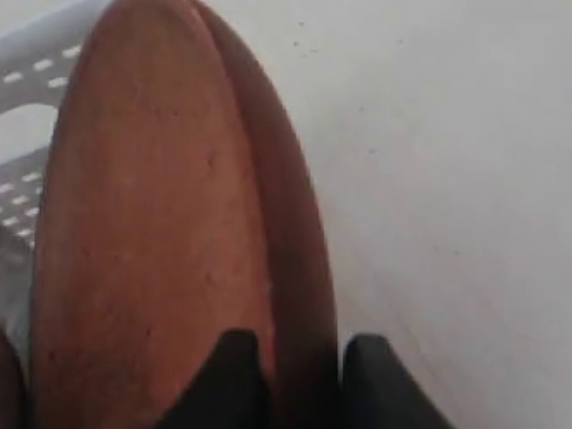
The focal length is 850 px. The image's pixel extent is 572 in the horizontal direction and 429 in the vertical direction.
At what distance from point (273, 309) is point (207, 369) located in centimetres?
1.1

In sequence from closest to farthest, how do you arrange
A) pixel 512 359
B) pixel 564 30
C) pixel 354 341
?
pixel 354 341
pixel 512 359
pixel 564 30

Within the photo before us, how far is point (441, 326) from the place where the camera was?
0.238m

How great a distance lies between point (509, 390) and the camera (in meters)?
0.224

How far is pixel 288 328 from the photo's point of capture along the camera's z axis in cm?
10.4

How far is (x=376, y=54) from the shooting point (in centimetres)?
28.6

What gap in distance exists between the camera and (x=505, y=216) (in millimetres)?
243

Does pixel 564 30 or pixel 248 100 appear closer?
pixel 248 100

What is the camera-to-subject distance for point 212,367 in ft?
0.339

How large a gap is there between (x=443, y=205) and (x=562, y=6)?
7.4 centimetres

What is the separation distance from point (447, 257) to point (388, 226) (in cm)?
2.1

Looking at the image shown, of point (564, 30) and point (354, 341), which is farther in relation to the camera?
point (564, 30)

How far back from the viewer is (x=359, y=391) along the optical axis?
10.0 centimetres

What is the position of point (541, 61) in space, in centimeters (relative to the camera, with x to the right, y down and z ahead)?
(7.8, -4.7, 25.8)

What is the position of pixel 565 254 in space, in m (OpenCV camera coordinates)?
(0.076, 0.011, 0.231)

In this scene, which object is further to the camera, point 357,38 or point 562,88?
point 357,38

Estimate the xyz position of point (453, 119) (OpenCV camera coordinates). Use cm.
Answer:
(5.2, -2.9, 26.3)

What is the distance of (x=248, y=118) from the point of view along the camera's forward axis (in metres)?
0.116

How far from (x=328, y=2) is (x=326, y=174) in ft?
0.230

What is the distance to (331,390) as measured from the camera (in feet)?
0.360

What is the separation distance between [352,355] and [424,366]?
13.3 centimetres

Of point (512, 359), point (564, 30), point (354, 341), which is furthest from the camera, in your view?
point (564, 30)

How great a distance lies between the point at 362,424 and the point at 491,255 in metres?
0.153
